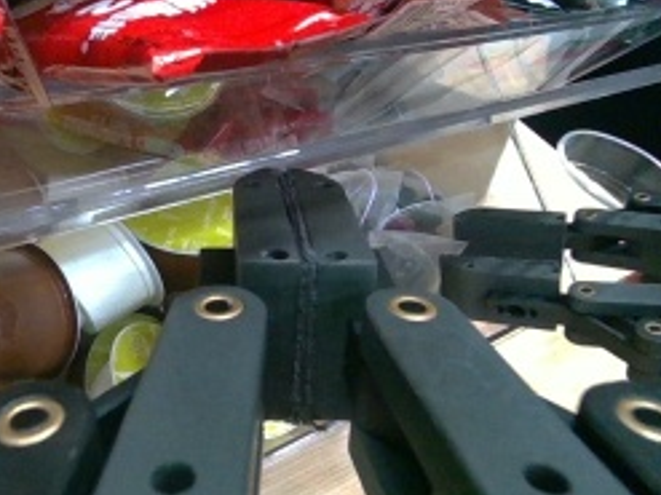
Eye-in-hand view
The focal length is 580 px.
nearest pick (the surface at 317,445, the surface at 378,14):
the surface at 378,14
nearest pick (the surface at 70,351, the surface at 346,282):
the surface at 346,282
nearest pick (the surface at 384,461, the surface at 220,220):
the surface at 384,461
depth at the surface at 81,482:
53mm
